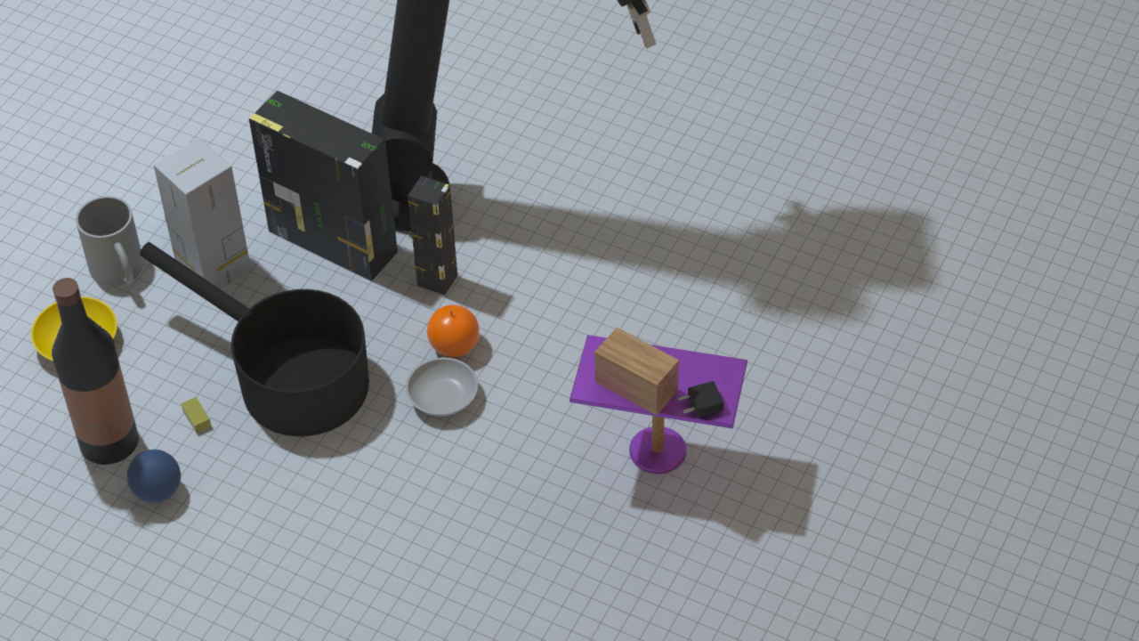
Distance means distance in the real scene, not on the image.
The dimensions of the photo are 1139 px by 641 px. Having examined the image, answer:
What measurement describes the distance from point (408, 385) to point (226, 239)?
323 millimetres

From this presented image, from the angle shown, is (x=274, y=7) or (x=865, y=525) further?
(x=274, y=7)

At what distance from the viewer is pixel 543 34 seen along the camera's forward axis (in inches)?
135.73

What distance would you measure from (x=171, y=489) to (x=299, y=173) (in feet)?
1.505

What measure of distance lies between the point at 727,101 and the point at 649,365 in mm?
693

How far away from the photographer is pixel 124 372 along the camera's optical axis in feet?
10.013

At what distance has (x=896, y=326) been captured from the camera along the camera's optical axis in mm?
3077

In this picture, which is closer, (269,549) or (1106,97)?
(269,549)

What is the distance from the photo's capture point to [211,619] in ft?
9.204

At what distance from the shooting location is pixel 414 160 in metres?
3.103

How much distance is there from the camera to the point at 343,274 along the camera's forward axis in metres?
3.153

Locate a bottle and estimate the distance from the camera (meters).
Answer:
(92, 381), 2.830 meters

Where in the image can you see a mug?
(109, 240)

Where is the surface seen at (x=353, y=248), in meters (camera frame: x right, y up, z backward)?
(-0.288, 0.096, -3.112)

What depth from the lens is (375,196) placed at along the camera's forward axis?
3.052 meters

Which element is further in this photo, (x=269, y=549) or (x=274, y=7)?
(x=274, y=7)

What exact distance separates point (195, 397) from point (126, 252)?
24.5 cm

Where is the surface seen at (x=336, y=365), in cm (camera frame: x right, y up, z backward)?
(-30.4, -5.9, -304.8)

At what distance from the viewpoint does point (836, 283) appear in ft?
10.256
